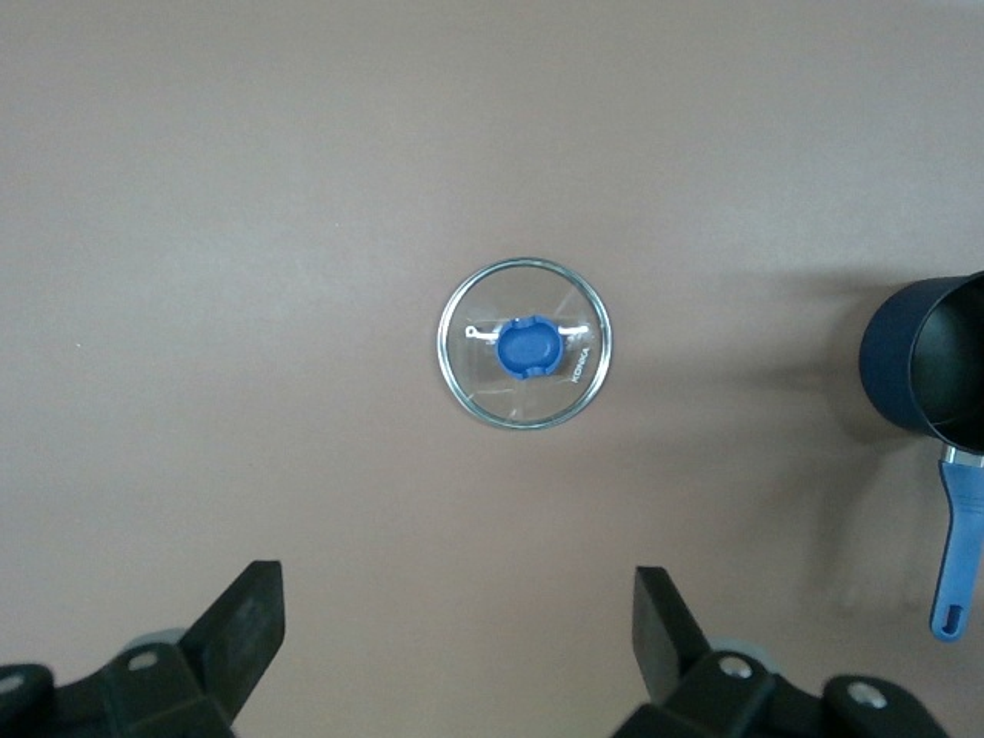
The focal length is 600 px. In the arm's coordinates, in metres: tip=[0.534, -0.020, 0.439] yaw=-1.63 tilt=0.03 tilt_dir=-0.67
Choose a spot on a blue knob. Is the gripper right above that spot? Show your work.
Blue knob: at (531, 345)
Where the gripper would land: (480, 409)
Error right in the picture ~ 0.049 m
Error up in the picture ~ 0.065 m
Picture right, in the arm's axes = (cos(yaw), sin(yaw)) = (cos(-1.63), sin(-1.63)) = (-0.059, -0.998)
Picture up, in the arm's axes = (-sin(yaw), cos(yaw)) = (0.998, -0.059)
Move = error right * picture right + error up * picture up = 0.049 * (-0.059, -0.998) + 0.065 * (0.998, -0.059) = (0.062, -0.053) m
Goal = tip + move = (0.534, -0.020) + (0.062, -0.053) = (0.596, -0.073) m
Length of the move = sqrt(0.062**2 + (-0.053)**2) = 0.082 m
Lined up (within 0.02 m)? 0.082 >= 0.02, so no
